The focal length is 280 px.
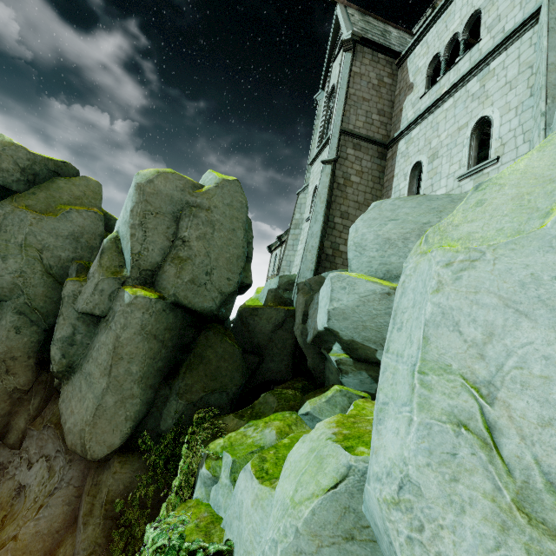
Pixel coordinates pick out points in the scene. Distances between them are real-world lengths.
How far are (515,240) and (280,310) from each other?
1039cm

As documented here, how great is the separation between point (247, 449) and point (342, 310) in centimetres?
403

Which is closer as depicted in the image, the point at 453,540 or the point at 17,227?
the point at 453,540

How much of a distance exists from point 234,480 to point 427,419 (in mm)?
5201

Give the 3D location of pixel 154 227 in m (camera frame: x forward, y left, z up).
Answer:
(8.59, 3.83, 1.57)

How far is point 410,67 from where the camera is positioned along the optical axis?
586 inches

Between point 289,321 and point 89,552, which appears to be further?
point 289,321

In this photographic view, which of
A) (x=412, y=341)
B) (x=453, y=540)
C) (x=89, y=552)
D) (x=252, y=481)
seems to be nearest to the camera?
(x=453, y=540)

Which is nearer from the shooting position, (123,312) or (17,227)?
(123,312)

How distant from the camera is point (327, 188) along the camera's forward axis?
546 inches

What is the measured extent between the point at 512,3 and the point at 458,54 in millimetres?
6981

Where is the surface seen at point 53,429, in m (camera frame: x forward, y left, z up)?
(8.30, 6.71, -4.53)

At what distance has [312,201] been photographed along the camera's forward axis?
55.1ft

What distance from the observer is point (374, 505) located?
2129 millimetres

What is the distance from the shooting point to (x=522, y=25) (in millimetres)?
8641

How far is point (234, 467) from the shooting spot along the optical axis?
229 inches

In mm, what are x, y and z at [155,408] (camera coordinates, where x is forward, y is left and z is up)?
(8352, 3693, -3928)

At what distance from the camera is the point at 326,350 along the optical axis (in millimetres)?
8477

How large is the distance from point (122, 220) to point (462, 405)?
953 cm

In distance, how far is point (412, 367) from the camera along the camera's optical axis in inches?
91.4

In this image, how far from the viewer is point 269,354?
1209 centimetres

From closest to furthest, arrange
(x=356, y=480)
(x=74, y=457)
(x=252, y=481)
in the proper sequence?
(x=356, y=480)
(x=252, y=481)
(x=74, y=457)

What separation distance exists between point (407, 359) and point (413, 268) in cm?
102
